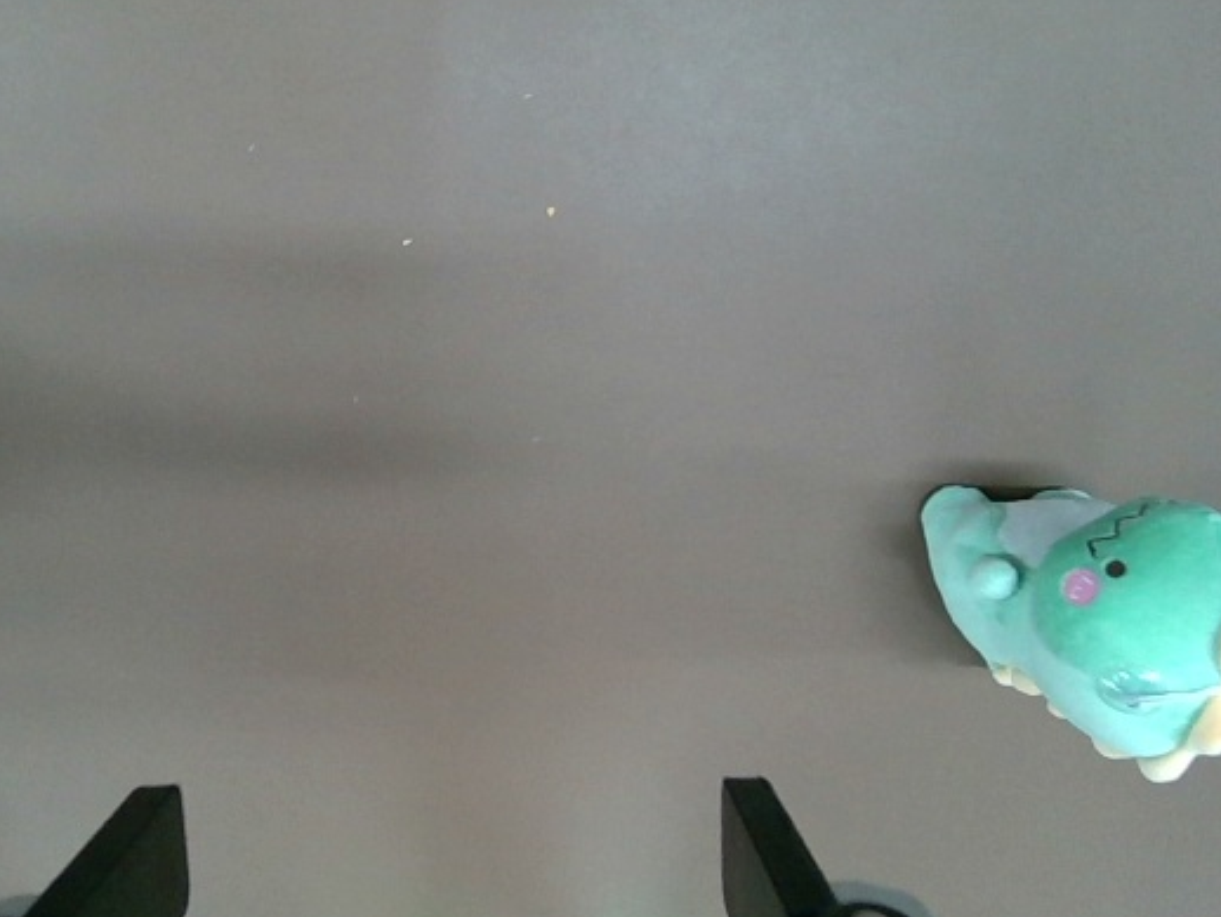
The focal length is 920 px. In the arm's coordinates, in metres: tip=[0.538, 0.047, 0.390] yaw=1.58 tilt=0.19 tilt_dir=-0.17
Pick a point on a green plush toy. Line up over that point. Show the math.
Green plush toy: pixel (1118, 614)
Spot straight below the gripper: (511, 369)
Error right in the image: about 0.277 m
Error up in the image: about -0.085 m
Image right, in the arm's axes = (cos(yaw), sin(yaw)) = (cos(1.58), sin(1.58)) = (-0.009, 1.000)
Image up, in the arm's axes = (-sin(yaw), cos(yaw)) = (-1.000, -0.009)
Move = error right * image right + error up * image up = 0.277 * (-0.009, 1.000) + (-0.085) * (-1.000, -0.009) = (0.083, 0.278) m
New position = tip + move = (0.538, 0.047) + (0.083, 0.278) = (0.621, 0.325) m
Length of the move = sqrt(0.083^2 + 0.278^2) = 0.290 m
Lined up to begin with (within 0.02 m)? 0.290 >= 0.02, so no
